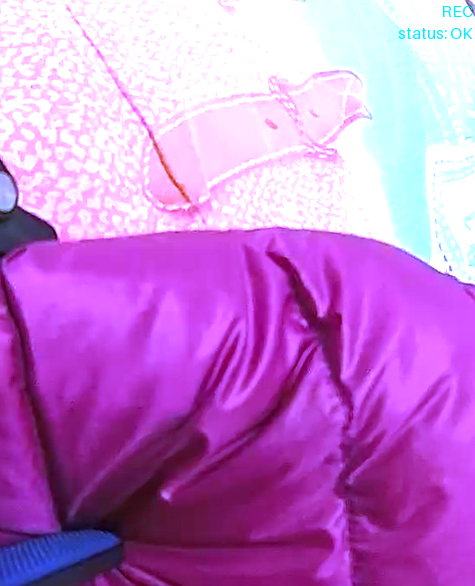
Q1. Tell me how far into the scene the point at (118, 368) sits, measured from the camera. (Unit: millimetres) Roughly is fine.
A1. About 86 mm.

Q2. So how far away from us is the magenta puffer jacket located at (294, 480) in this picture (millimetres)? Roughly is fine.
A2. About 98 mm.

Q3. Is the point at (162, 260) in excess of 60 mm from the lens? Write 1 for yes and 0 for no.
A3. 1

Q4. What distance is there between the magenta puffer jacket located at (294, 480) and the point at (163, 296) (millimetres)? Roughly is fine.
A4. About 43 mm.

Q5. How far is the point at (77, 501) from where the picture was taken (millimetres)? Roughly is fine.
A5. About 88 mm.

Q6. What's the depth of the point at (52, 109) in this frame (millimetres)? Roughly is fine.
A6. About 182 mm.

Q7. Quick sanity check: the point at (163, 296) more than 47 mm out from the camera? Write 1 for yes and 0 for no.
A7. 1

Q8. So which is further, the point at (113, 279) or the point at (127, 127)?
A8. The point at (127, 127).

